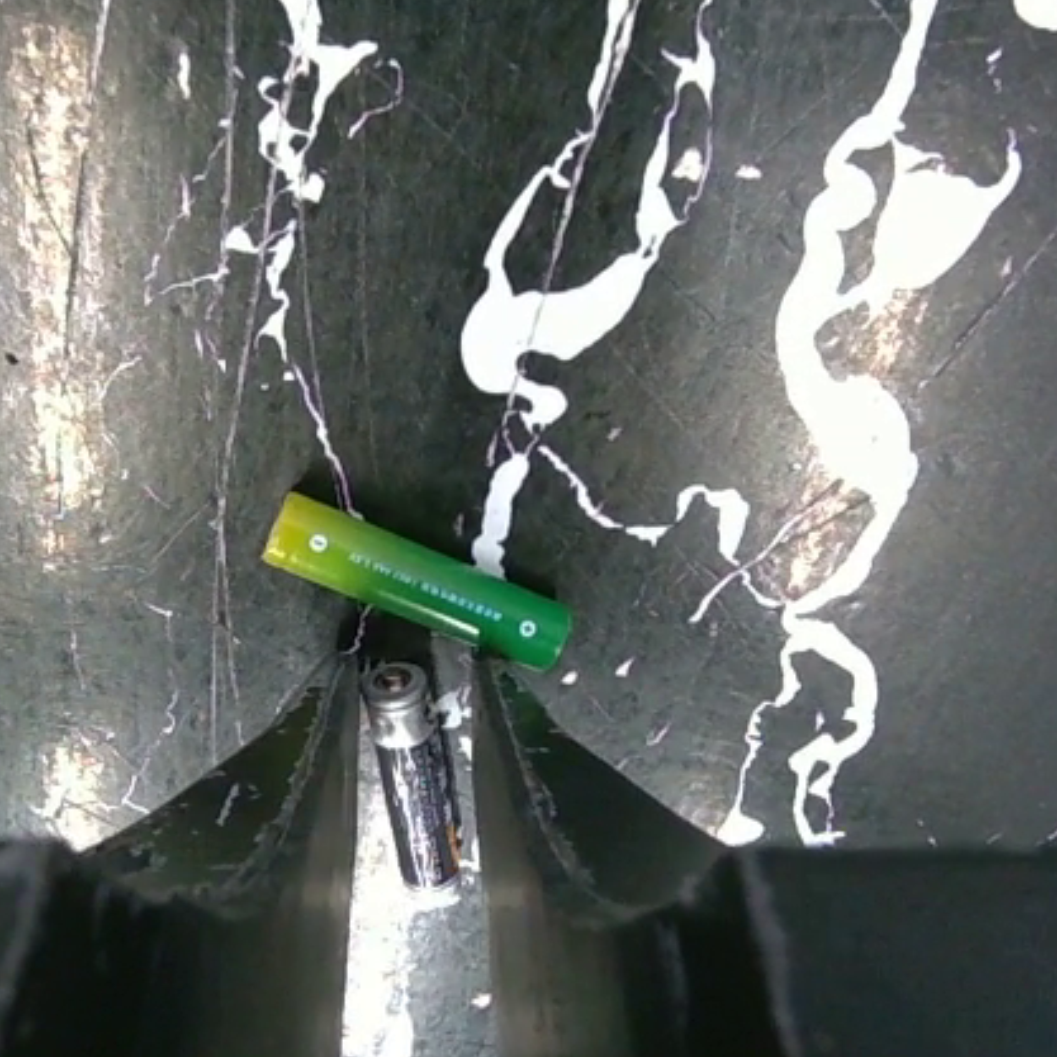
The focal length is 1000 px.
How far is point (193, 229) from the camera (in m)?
0.122
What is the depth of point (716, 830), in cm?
16.6
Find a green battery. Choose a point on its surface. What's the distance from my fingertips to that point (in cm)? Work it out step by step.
Where the fingertips would meet: at (419, 682), depth ≈ 14.9 cm
Green battery: at (323, 543), depth ≈ 13.2 cm
Ahead = object depth − fingertip depth = 13.2 − 14.9 = -1.7 cm
Right of the fingertips ≈ -1.2 cm
Down from the fingertips ≈ -2.1 cm
Distance = √(ahead² + right² + down²) = √((-1.7)² + (-1.2)² + (-2.1)²) = 3.0 cm
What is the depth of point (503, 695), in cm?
12.4
